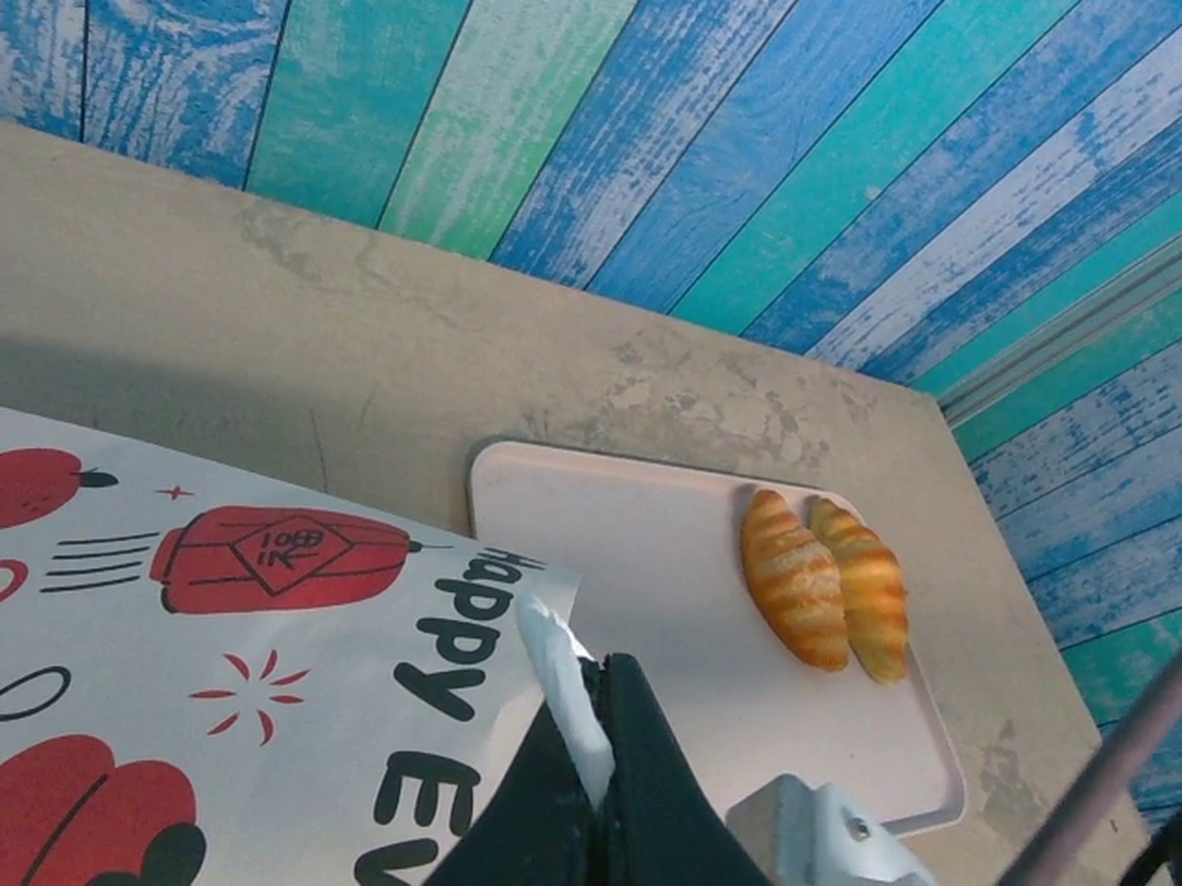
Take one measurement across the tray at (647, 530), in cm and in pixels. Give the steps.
True size ≈ 35.0 cm
Edges: (595, 454), (923, 829)
Size in pixels = √((923 - 595)² + (829 - 454)²) = 498 px
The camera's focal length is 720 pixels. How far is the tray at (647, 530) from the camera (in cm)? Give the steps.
Distance = focal length × true size / size in pixels = 720 × 35.0 / 498 = 50.6 cm
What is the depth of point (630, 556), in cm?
49.4
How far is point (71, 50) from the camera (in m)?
0.41
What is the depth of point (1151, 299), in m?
0.76
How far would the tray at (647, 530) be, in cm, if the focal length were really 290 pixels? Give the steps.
Distance = focal length × true size / size in pixels = 290 × 35.0 / 498 = 20.4 cm
